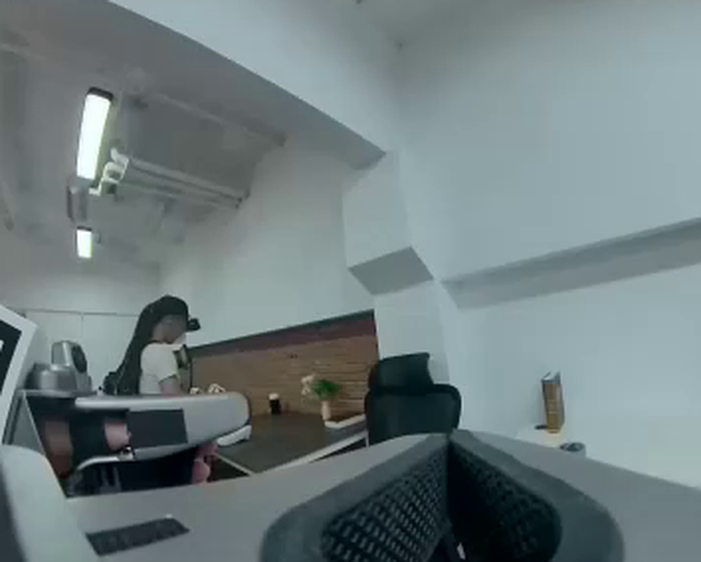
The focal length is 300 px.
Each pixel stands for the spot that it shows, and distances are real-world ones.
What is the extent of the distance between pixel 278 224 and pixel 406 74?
1480 mm

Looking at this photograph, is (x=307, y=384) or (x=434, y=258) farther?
(x=307, y=384)

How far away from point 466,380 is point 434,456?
1.33 meters

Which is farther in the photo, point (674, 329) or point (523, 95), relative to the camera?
point (523, 95)

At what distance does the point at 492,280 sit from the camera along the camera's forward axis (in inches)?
49.75

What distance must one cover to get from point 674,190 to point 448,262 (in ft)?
3.15

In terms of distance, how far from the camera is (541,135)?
98.8cm

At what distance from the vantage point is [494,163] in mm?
1143

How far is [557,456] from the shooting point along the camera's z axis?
0.07 m

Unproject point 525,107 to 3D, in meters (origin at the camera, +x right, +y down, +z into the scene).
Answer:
(0.715, -0.788, 1.048)

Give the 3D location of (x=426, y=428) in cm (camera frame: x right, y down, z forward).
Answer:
(27.4, 59.5, 110.1)

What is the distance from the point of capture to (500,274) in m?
1.24

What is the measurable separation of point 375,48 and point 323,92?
0.68m

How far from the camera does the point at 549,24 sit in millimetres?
973

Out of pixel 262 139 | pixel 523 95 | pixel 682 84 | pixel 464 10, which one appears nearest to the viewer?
pixel 682 84

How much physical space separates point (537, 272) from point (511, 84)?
0.91 meters

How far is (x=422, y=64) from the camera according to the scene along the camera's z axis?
5.014 feet

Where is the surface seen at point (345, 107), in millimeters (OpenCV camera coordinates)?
(-60, -768, 1273)

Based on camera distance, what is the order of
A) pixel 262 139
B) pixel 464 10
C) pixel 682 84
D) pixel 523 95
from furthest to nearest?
1. pixel 262 139
2. pixel 464 10
3. pixel 523 95
4. pixel 682 84

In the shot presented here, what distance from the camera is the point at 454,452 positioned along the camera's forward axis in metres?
0.09

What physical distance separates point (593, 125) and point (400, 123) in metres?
1.01

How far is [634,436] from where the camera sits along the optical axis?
0.60m
